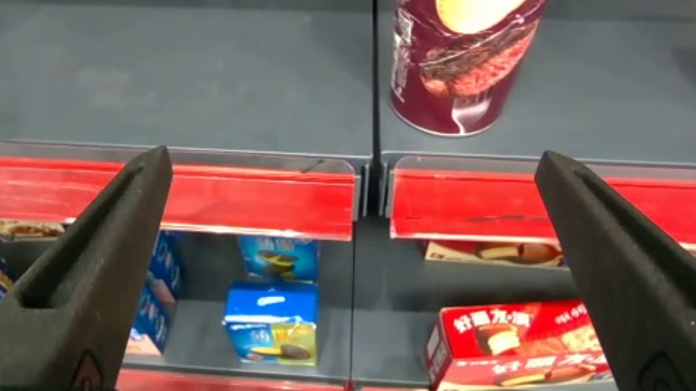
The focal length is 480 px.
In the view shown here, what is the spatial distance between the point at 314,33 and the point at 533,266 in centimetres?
46.5

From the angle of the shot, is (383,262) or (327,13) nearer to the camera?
(327,13)

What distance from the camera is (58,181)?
0.257 meters

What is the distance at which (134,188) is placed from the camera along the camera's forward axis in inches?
3.94

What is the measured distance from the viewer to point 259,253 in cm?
57.7

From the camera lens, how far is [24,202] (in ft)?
0.860

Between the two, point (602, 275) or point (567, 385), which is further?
point (567, 385)

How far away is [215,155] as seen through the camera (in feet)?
0.859

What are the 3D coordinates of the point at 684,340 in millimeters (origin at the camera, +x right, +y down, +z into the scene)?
(51, 22, 77)

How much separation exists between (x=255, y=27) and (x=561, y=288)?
507mm

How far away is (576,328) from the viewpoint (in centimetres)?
50.2

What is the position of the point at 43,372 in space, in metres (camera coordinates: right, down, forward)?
(-0.042, 0.024, 0.064)

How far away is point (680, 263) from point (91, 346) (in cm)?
10.2

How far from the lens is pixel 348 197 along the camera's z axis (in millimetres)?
258

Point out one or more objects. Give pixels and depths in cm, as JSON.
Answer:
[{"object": "maroon can", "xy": [480, 18], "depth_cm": 21.1}]

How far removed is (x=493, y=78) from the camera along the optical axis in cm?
23.8

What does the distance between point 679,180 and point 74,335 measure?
284 millimetres

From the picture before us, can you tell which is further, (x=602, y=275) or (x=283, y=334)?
(x=283, y=334)
